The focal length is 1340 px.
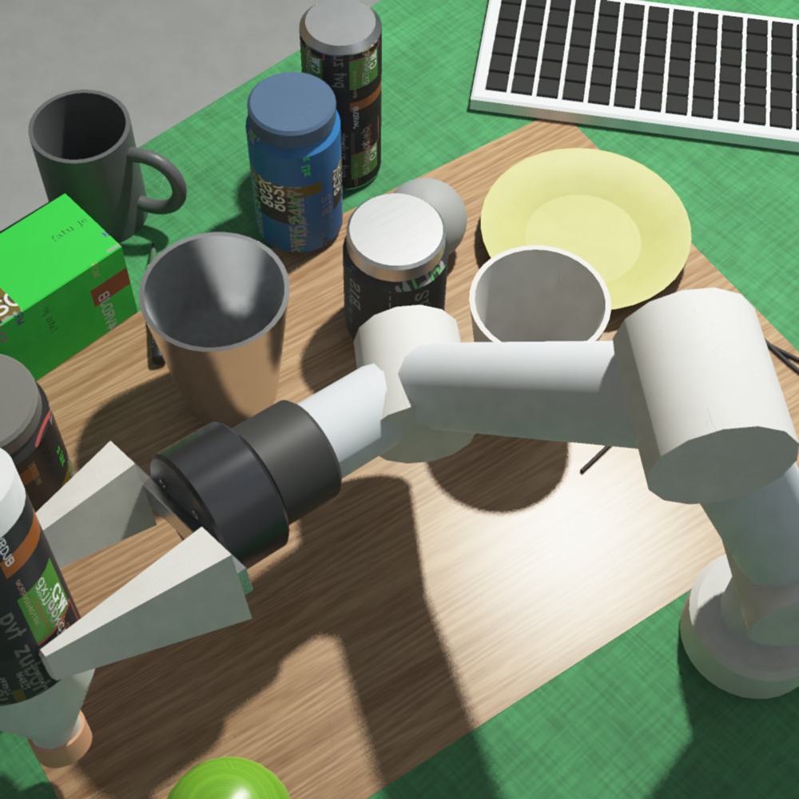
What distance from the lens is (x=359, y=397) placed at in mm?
708

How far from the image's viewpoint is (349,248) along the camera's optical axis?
810 millimetres

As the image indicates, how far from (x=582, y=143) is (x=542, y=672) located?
16.23 inches

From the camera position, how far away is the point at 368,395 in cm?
70.9

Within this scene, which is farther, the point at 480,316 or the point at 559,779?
the point at 480,316

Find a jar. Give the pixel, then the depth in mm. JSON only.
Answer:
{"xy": [295, 160], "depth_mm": 839}

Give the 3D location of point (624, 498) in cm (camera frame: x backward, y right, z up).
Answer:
(-82.2, 13.8, -6.1)

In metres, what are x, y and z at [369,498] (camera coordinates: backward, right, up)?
(-0.819, -0.018, -0.061)

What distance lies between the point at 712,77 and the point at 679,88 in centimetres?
2.8

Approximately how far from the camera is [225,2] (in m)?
2.33

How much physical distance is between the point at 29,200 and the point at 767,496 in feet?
5.61

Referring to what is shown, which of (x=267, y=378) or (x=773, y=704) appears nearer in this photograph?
(x=773, y=704)

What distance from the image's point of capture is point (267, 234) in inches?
35.88

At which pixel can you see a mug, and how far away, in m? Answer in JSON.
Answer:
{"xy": [103, 175], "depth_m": 0.867}

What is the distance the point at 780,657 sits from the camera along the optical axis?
0.73 m

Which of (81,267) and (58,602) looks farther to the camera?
(81,267)

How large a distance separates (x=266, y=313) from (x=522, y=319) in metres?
0.16

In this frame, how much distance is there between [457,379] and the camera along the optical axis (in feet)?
2.17

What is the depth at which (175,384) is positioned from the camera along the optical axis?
86.1cm
